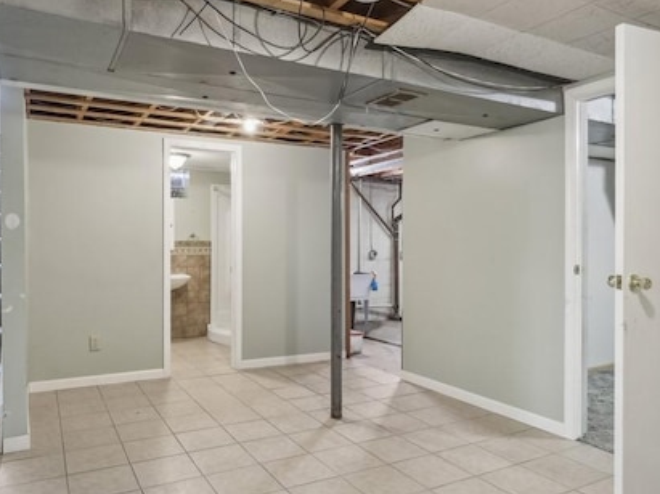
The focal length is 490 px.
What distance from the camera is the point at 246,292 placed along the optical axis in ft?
16.4

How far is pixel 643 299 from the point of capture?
88.8 inches

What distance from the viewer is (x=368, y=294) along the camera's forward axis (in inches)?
280

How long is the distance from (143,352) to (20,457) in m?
1.74

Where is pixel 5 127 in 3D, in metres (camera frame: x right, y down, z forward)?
(-1.96, -0.72, 2.81)

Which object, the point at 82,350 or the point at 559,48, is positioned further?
the point at 82,350

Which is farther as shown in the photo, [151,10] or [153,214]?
[153,214]

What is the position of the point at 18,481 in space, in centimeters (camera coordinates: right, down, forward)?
(-165, 125, 246)

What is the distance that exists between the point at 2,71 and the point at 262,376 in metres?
3.31

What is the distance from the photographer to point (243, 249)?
4.98 meters

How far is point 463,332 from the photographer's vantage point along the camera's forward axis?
4.10m

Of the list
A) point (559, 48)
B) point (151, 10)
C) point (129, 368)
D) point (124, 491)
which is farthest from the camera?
point (129, 368)

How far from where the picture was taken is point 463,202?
13.5ft

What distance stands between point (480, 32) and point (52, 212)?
143 inches

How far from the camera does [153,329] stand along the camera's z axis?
14.8ft

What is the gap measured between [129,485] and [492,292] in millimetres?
2821

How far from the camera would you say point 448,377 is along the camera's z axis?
13.8 feet

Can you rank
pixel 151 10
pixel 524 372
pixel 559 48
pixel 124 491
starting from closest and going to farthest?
pixel 151 10 < pixel 124 491 < pixel 559 48 < pixel 524 372

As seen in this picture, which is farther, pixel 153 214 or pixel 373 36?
pixel 153 214

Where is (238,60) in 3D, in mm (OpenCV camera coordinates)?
(-444, -896, 2319)

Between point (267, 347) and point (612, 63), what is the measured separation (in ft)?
12.3

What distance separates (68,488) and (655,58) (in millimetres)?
3469

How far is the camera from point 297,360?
17.2 feet
